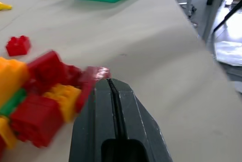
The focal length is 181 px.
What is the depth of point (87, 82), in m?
0.196
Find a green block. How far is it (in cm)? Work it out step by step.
Location: (10, 103)
Opposite edges: (1, 115), (24, 89)
Apparent size = √((24 − 1)² + (115 − 89)²) = 35 px
Actual size ≈ 3.3 cm
Depth = focal length × actual size / apparent size = 181 × 3.3 / 35 = 17.1 cm
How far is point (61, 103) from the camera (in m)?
0.170
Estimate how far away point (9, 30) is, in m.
0.398
